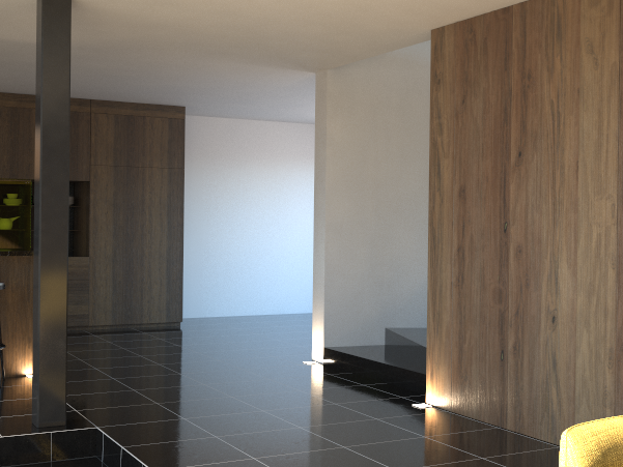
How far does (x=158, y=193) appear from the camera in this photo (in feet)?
36.6

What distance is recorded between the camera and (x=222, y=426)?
19.2ft

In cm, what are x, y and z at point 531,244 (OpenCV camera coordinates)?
(135, 7, 559)

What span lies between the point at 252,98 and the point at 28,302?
387 cm

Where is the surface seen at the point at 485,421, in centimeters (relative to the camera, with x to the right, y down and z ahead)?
(114, 123, 598)

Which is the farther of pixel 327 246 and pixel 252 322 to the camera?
pixel 252 322

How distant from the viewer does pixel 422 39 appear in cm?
692

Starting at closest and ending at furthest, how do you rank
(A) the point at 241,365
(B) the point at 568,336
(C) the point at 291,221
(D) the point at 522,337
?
(B) the point at 568,336
(D) the point at 522,337
(A) the point at 241,365
(C) the point at 291,221

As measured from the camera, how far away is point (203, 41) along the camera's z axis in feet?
23.6

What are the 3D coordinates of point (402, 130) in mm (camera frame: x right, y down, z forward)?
(859, -965, 8607)

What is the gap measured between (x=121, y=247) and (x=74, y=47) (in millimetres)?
3854

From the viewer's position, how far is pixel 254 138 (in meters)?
12.7

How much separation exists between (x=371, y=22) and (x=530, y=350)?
249cm

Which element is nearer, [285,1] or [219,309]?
[285,1]

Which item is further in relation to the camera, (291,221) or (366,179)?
(291,221)

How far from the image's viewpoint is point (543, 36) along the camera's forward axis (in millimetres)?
5497

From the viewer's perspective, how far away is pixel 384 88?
8577 mm

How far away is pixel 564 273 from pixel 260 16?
105 inches

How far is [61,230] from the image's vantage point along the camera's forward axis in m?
5.83

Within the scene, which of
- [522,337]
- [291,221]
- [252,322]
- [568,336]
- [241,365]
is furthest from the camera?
[291,221]

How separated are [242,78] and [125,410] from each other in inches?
151

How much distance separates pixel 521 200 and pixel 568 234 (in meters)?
0.46

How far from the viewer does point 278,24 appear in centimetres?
649
